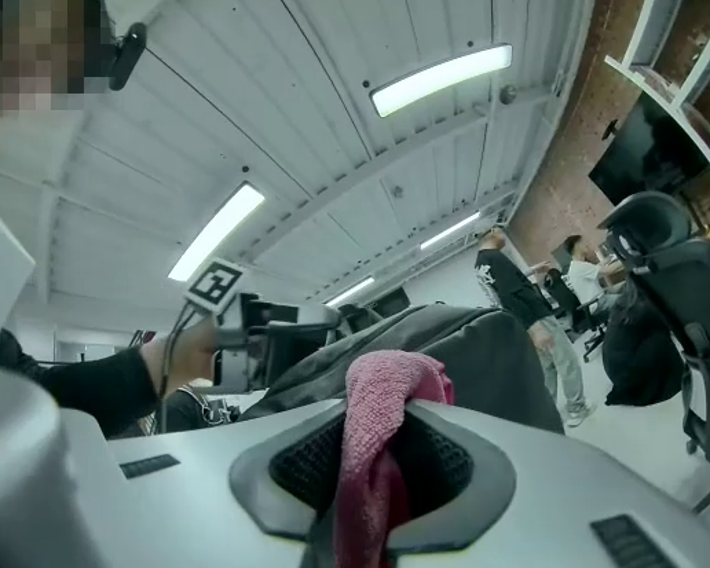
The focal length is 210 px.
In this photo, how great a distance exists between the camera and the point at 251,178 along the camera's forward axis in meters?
1.682

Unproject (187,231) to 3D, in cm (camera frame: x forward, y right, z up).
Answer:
(179.7, -167.5, 53.3)

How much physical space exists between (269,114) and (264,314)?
1.759 meters

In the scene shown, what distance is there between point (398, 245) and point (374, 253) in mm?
483

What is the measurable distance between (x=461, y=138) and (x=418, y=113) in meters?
0.812

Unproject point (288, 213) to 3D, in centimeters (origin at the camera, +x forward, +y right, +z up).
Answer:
(224.9, -74.7, 78.0)

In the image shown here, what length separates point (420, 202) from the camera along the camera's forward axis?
3.029m

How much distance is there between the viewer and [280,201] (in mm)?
2057

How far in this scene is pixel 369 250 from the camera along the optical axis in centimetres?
373.4

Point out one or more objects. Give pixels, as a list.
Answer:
- folded pink cloth [387, 389]

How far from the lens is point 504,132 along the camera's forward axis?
2.124 meters

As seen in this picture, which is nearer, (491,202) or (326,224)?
(326,224)

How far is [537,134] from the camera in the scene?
6.733 feet

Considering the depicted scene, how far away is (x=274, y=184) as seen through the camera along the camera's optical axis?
1.862m

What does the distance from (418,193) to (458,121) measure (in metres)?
1.164

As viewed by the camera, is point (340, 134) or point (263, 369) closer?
point (263, 369)

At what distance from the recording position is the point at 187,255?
5.063ft

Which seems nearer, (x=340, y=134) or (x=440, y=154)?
(x=340, y=134)
